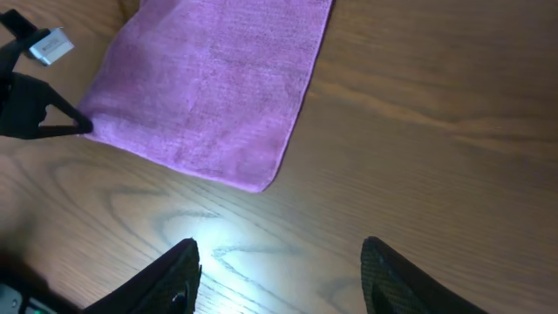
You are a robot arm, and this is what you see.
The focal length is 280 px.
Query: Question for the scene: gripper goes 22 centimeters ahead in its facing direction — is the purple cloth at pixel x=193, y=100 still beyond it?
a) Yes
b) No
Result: a) Yes
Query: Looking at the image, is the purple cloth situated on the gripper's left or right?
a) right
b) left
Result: b) left
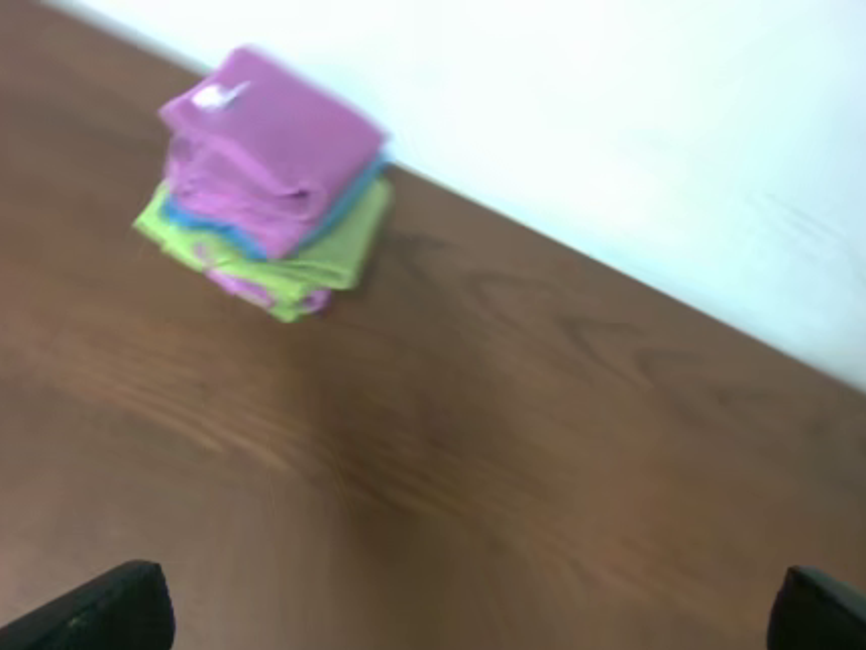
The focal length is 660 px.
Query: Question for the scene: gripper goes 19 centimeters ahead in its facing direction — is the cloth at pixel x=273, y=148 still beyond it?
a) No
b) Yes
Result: b) Yes
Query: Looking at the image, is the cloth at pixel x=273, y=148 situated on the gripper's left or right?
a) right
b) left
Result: b) left
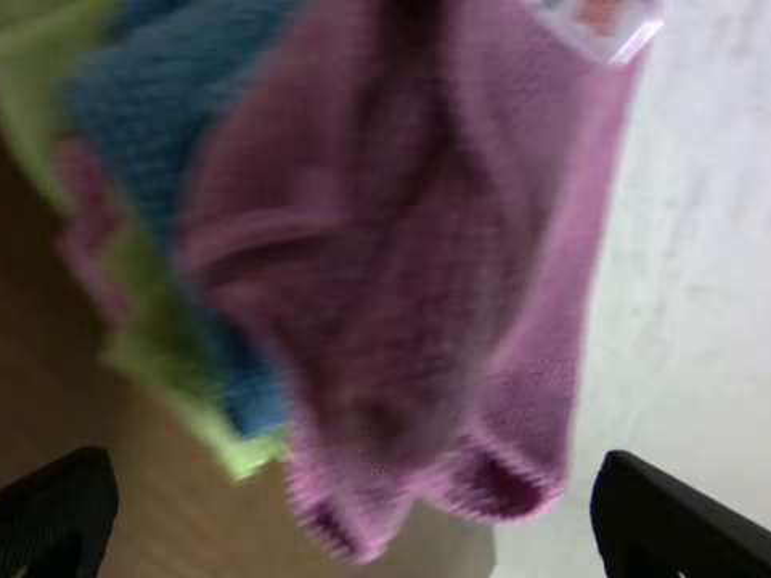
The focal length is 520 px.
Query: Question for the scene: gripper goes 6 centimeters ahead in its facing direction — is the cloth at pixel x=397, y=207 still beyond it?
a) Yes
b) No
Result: b) No
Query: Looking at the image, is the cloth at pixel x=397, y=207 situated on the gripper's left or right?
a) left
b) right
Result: b) right
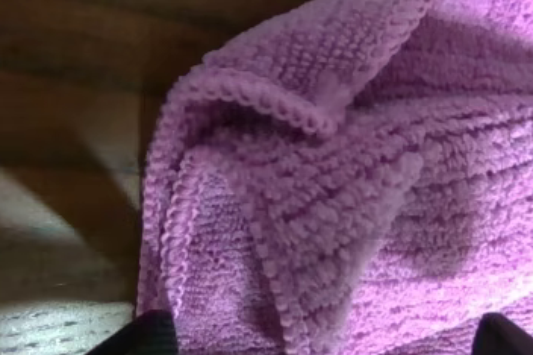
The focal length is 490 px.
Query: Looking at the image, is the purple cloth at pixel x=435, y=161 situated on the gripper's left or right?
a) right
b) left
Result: a) right
